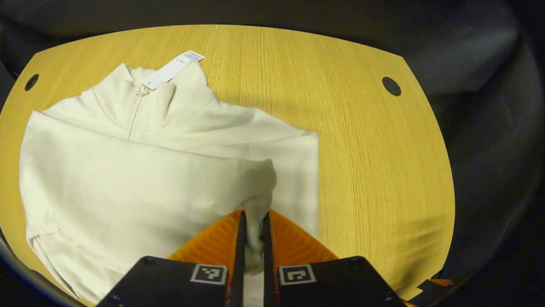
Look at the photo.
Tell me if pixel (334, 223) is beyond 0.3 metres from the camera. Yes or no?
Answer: no
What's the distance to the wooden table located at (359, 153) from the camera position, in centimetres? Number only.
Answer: 26
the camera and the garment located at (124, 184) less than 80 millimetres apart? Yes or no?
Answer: no
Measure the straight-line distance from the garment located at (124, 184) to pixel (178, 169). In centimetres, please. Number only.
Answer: 7
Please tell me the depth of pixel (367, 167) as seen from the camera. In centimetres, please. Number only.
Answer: 26
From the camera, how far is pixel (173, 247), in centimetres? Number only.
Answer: 16
